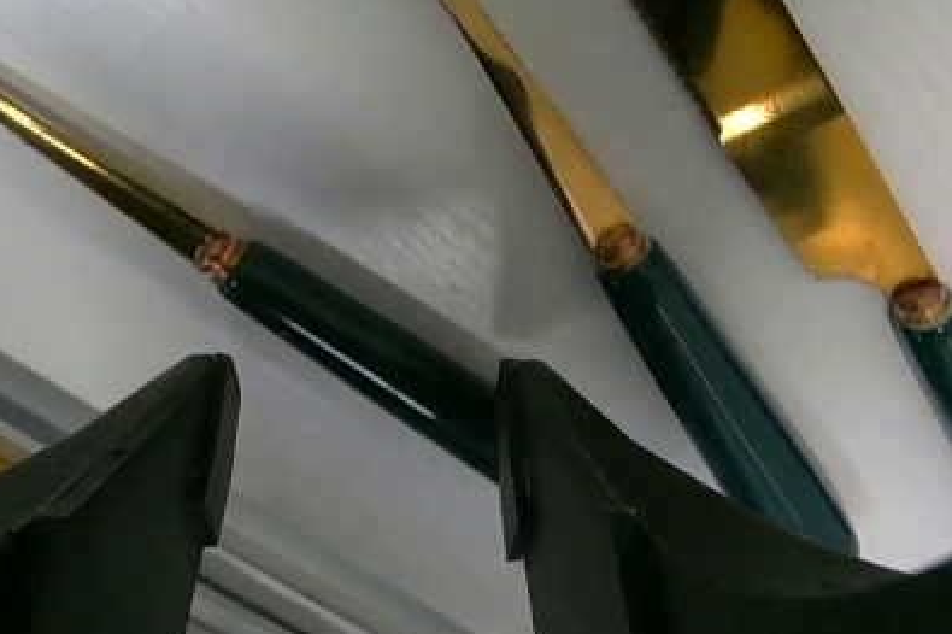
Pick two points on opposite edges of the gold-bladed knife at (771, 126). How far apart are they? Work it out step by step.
Physical span ≈ 1.6 cm
Opposite edges: (727, 153), (832, 90)
Span in pixels = sqrt((832 - 727)^2 + (153 - 90)^2) = 122 px
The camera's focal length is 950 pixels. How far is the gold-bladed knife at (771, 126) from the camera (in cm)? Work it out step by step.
Depth = focal length * physical span / span in pixels = 950 * 1.6 / 122 = 12.5 cm
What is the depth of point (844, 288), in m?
0.148
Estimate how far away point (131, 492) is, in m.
0.101
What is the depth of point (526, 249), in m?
0.146
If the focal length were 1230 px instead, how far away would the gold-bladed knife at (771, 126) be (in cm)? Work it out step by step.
Depth = focal length * physical span / span in pixels = 1230 * 1.6 / 122 = 16.1 cm
